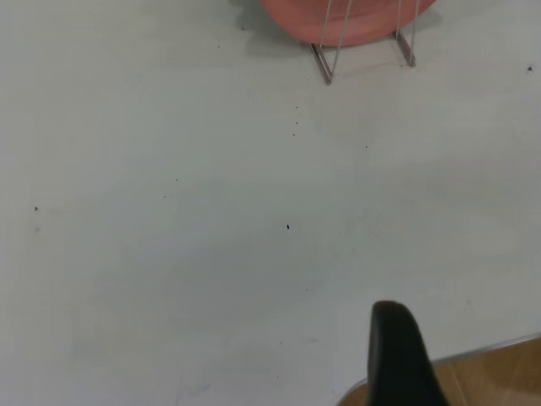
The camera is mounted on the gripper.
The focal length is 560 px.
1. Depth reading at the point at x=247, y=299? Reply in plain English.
About 38.2 centimeters from the camera.
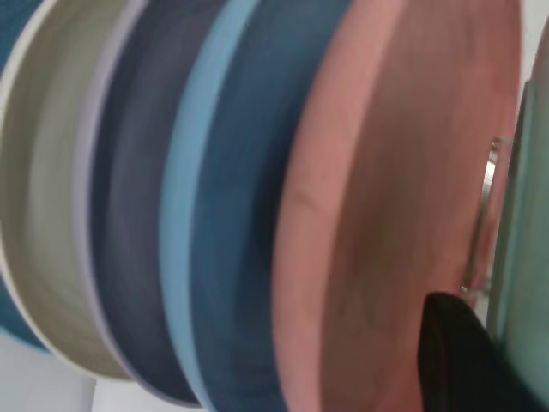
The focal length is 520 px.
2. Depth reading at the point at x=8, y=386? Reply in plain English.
About 51.2 centimeters from the camera.
